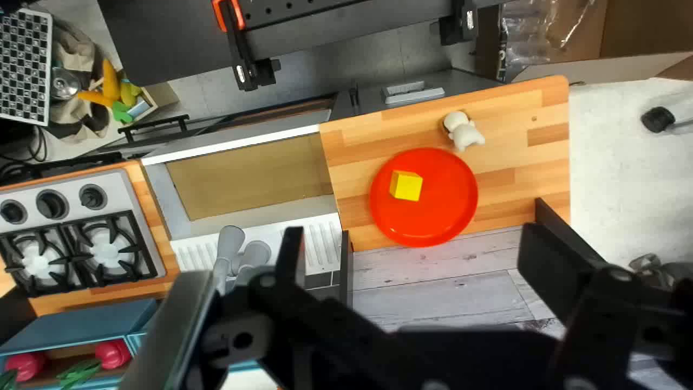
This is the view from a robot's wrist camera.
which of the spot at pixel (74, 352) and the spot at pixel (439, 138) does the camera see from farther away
the spot at pixel (74, 352)
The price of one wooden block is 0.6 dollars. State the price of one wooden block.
0.6 dollars
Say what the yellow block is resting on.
The yellow block is on a round red plate.
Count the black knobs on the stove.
Three knobs
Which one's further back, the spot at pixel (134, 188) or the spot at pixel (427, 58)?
the spot at pixel (427, 58)
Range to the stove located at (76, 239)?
75.4 cm
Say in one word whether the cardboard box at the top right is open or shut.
Open
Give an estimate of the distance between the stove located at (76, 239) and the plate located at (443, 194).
69.1 cm
